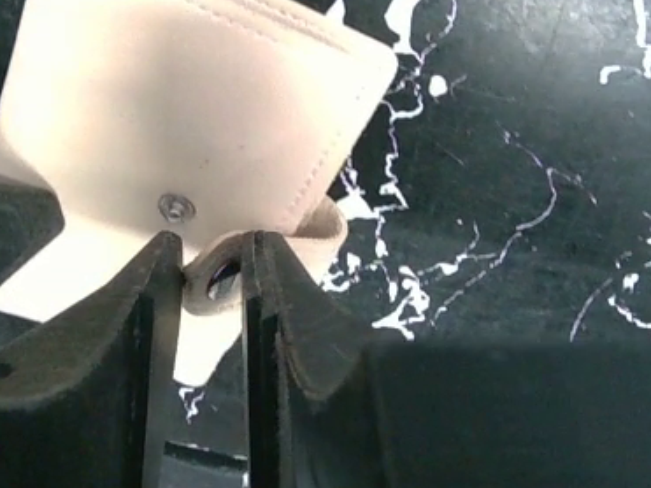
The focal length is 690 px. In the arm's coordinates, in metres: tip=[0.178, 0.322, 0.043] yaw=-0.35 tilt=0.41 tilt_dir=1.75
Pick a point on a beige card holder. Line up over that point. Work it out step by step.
Beige card holder: pixel (179, 99)
Where the gripper would land: (221, 218)
Offset right in the picture ≈ -0.009 m
Offset up in the picture ≈ 0.029 m
Picture right, in the arm's axes = (cos(yaw), sin(yaw)) = (cos(-0.35), sin(-0.35)) = (0.939, -0.343)
Picture up, in the arm's axes = (-sin(yaw), cos(yaw)) = (0.343, 0.939)
Move = offset right * picture right + offset up * picture up = -0.009 * (0.939, -0.343) + 0.029 * (0.343, 0.939) = (0.001, 0.030) m
Target = tip + move = (0.178, 0.322) + (0.001, 0.030) = (0.179, 0.352) m
Length of the move = sqrt(0.001^2 + 0.030^2) = 0.030 m
Lined up already (within 0.02 m)? 0.030 >= 0.02, so no
